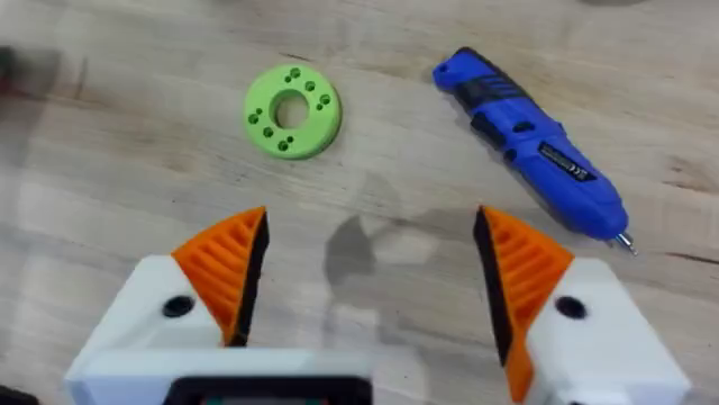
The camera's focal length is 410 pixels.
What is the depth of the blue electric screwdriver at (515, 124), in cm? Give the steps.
Physical span ≈ 23.4 cm
Edge pixels: (451, 57), (635, 248)
Apparent span = √((635 − 451)² + (248 − 57)²) = 265 px
Distance = focal length × physical span ÷ apparent span = 410 × 23.4 ÷ 265 = 36.2 cm
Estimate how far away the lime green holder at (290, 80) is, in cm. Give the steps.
Physical span ≈ 9.0 cm
Edge pixels: (244, 111), (340, 111)
Apparent span = 340 − 244 = 96 px
Distance = focal length × physical span ÷ apparent span = 410 × 9.0 ÷ 96 = 38.4 cm
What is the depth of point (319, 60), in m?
0.40
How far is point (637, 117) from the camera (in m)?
0.37
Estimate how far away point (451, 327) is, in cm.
37.0
